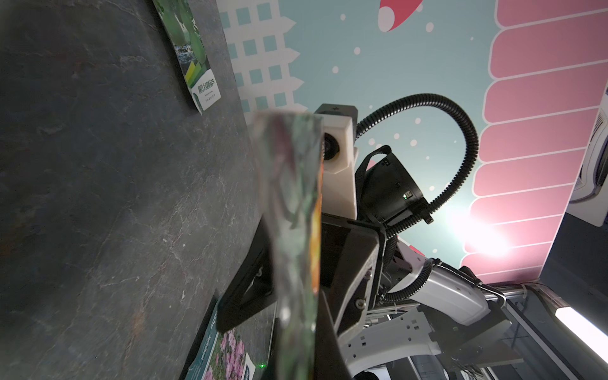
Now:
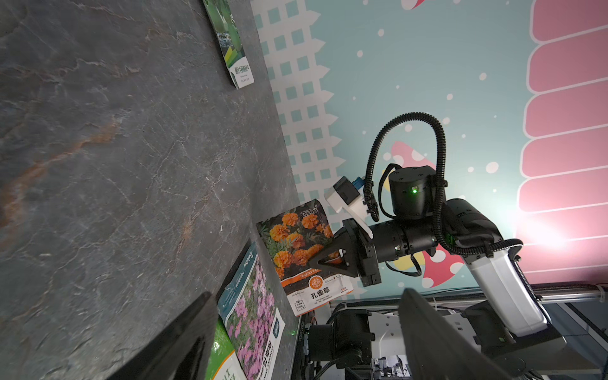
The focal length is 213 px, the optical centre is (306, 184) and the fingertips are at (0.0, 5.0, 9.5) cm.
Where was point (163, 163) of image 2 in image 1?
[102, 247]
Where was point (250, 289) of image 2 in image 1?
[218, 352]
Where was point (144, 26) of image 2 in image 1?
[70, 60]
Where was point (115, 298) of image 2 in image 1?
out of view
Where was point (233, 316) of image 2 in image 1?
out of view
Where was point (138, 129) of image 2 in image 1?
[62, 214]
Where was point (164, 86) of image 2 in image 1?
[103, 139]
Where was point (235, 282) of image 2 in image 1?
[200, 355]
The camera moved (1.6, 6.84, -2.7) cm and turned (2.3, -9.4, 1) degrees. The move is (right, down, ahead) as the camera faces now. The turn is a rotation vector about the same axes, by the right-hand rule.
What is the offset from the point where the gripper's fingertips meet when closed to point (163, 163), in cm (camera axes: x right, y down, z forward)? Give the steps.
Match in image 1: (102, 247)
Lens distortion: small
With the camera's turn undone = (102, 247) rotated by (-2.3, 9.4, -1) degrees = (159, 251)
Parallax in y = 251 - 163 = 88 px
Pixels from centre = 251 - 184 = 67 px
Depth = (focal length * move down - pixels from centre * move ahead) / parallax = (213 * 6.84 - 67 * (-2.7)) / 88 = (1456.92 - (-180.9)) / 88 = 1637.82 / 88 = 18.6 cm
Right of the camera ~ -12.6 cm
Down from the camera ~ -1.7 cm
From the fingertips = (right, down, depth) - fingertips = (-12.6, -1.7, 18.6) - (0.0, 5.0, 9.5) = (-12.6, -6.7, 9.1) cm
Between the fingers? no
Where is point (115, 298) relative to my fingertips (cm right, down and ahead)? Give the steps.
Match in image 1: out of view, so can't triangulate
Depth by eye ~ 14.3 cm
Right of the camera ~ -12.9 cm
Down from the camera ~ 7.2 cm
From the fingertips = (right, down, depth) - fingertips = (-12.9, 7.2, 14.3) - (0.0, 5.0, 9.5) = (-12.9, 2.2, 4.8) cm
Between the fingers? no
